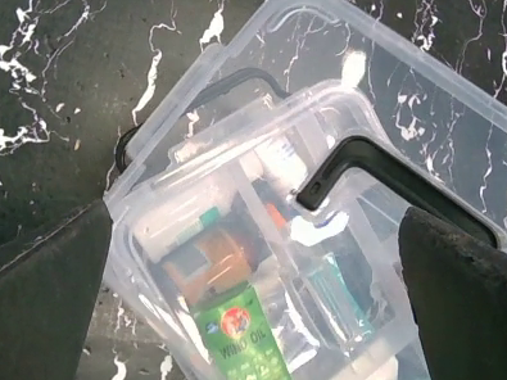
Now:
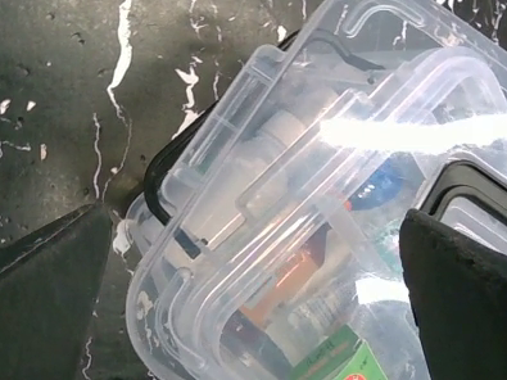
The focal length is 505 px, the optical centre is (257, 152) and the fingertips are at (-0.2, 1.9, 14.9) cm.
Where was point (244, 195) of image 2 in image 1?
[176, 148]
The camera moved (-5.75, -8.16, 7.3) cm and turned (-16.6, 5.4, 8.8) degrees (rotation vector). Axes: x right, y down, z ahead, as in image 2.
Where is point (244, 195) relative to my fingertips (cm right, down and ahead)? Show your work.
In image 1: (176, 148)
Lens distortion: small
Without the rotation = (176, 148) rotated by (16.6, -5.4, -8.8) degrees = (110, 13)
Parallax in y = 13 - 195 = -182 px
Pixels from centre = 13 - 152 = -139 px
Depth = (focal length × move down - pixels from centre × move ahead) / parallax = (505 × (-8.16) - (-139) × 7.3) / (-182) = (-4120.8 - (-1014.7)) / (-182) = -3106.1 / (-182) = 17.1 cm
Right of the camera = (x - centre x) × depth / focal length = (244 - 257) × 17.1 / 505 = -0.4 cm
Down from the camera = (y - centre y) × depth / focal length = (195 - 152) × 17.1 / 505 = 1.5 cm
Offset = (right, down, depth) - fingertips = (-0.4, 1.5, 17.1) - (-0.2, 1.9, 14.9) = (-0.2, -0.4, 2.2) cm
Between the fingers? no
